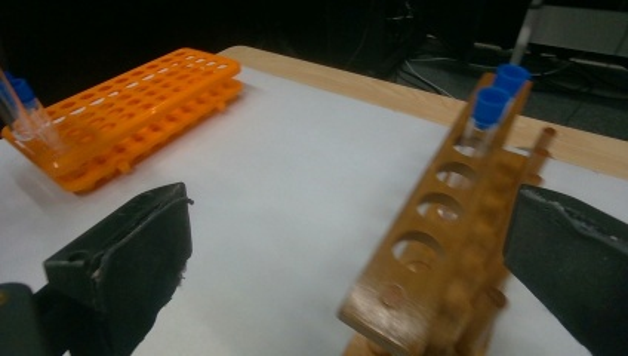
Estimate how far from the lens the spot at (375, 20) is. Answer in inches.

56.9in

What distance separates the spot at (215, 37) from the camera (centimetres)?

144.5cm

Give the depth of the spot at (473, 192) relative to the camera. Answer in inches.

6.8in

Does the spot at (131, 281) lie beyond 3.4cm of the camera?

Yep

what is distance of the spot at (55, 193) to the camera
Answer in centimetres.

32.8cm

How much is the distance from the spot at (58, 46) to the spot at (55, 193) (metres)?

0.813m

